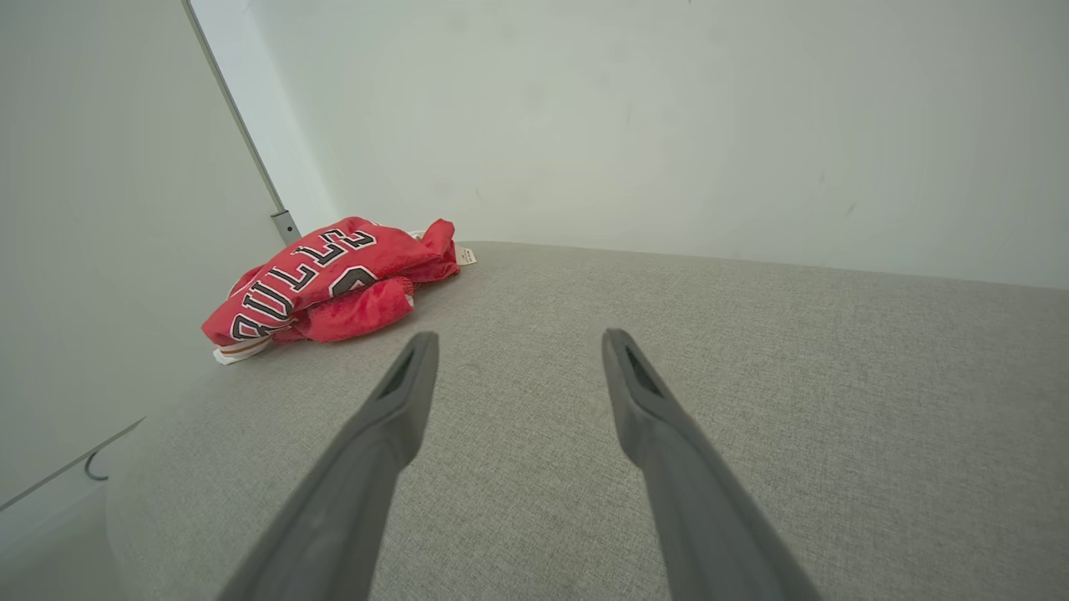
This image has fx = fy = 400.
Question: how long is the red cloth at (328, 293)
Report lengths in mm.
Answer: 261 mm

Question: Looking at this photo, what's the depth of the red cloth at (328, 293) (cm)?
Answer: 37.7 cm

